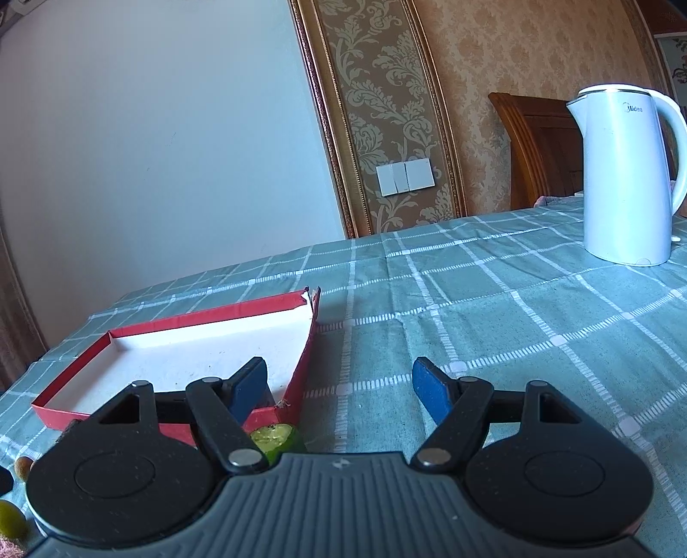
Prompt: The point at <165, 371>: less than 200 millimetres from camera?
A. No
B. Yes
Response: A. No

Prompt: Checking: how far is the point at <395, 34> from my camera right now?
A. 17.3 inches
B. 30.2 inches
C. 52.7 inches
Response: B. 30.2 inches

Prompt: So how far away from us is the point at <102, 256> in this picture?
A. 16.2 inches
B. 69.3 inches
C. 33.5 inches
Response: C. 33.5 inches

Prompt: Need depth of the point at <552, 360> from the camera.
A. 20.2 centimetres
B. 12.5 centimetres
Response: A. 20.2 centimetres

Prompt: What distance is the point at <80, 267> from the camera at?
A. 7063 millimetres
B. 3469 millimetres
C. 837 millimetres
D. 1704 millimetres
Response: C. 837 millimetres

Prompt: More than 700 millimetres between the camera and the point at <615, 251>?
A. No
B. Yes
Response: A. No

